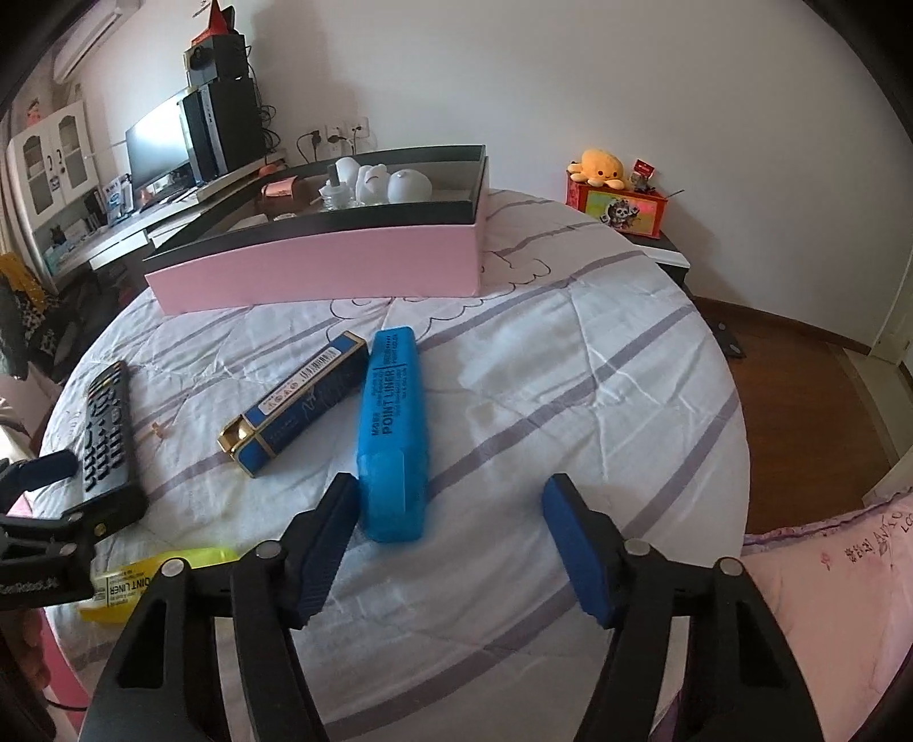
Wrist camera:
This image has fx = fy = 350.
The span of the blue highlighter from edge to edge is 2.3 centimeters.
The distance from the camera to the yellow plush is 86.2 centimeters.
The estimated depth of the blue highlighter from the camera is 11.8 centimeters.
